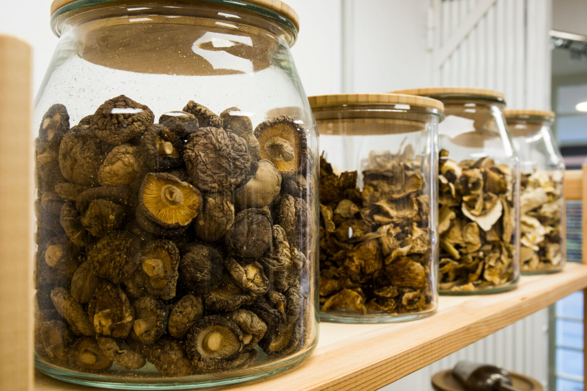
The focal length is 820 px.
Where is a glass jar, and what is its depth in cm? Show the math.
Location: (378, 206)
Endpoints: (378, 94), (378, 321)
Apparent size = 321 − 94 = 227 px
True size ≈ 20.0 cm
Distance from the camera = focal length × true size ÷ apparent size = 820 × 20.0 ÷ 227 = 72.2 cm
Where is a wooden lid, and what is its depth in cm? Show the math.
Location: (376, 100)
Endpoints: (307, 98), (444, 105)
Apparent size = √((444 − 307)² + (105 − 98)²) = 137 px
True size ≈ 12.0 cm
Distance from the camera = focal length × true size ÷ apparent size = 820 × 12.0 ÷ 137 = 71.8 cm
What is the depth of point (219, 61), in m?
0.559
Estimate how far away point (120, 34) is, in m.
0.554
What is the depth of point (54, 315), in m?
0.532
